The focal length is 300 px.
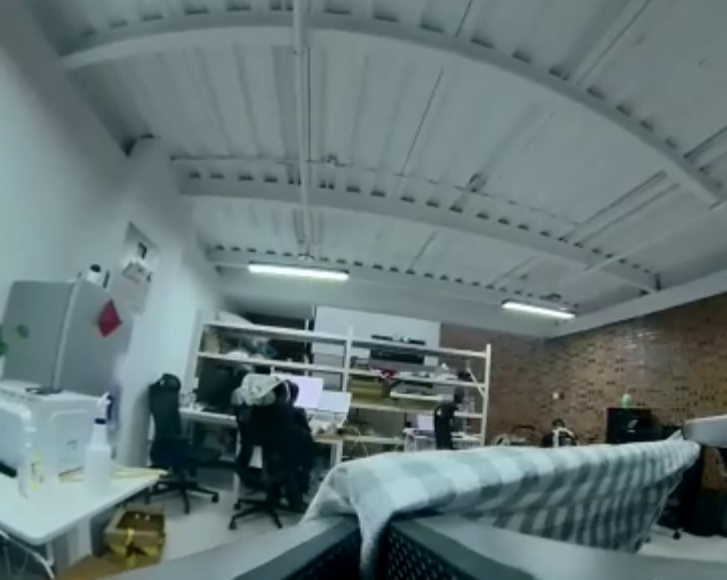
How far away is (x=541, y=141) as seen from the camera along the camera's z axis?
6.108ft

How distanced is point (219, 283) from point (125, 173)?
8.091 ft

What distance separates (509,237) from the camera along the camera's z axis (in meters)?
2.790

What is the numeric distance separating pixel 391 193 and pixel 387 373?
2.077m

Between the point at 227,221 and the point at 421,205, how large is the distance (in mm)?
2104

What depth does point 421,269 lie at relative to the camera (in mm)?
4069

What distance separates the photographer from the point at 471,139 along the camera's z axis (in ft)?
6.531

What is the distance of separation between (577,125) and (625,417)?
3112 millimetres

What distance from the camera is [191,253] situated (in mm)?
3287

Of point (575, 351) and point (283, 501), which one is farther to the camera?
point (575, 351)

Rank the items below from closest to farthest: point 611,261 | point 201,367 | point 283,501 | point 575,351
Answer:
point 283,501
point 611,261
point 201,367
point 575,351

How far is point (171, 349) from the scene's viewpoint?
9.455 ft

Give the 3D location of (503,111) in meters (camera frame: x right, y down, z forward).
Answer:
(0.849, -1.132, 1.726)

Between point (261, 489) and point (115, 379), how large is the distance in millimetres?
1244

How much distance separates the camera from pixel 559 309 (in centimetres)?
376.3

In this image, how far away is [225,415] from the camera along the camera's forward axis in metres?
2.816

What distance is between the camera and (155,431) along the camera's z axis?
1968 mm

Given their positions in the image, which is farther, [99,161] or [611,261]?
[611,261]

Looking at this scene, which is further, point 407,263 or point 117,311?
point 407,263

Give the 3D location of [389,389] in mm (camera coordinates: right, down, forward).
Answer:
(329, 1212, 3563)

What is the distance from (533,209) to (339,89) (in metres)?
1.862

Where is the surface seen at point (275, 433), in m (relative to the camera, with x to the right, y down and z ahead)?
(-0.630, 0.999, 1.915)

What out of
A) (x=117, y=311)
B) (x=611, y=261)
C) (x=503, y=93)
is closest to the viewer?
(x=117, y=311)
